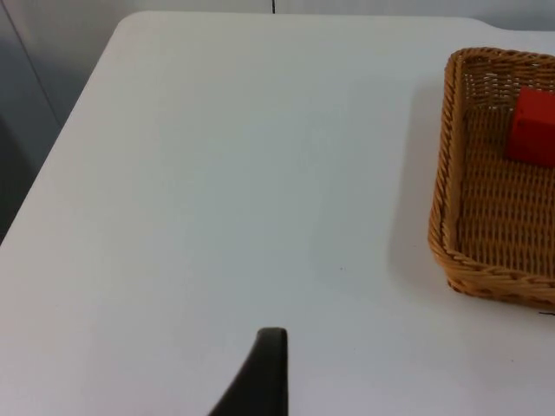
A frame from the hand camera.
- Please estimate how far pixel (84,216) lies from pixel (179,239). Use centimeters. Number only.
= 10.0
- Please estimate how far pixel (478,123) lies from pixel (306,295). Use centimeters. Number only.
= 27.5
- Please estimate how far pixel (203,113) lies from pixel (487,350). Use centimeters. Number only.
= 38.6
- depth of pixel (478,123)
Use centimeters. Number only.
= 56.7
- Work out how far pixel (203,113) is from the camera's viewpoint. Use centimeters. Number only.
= 61.0
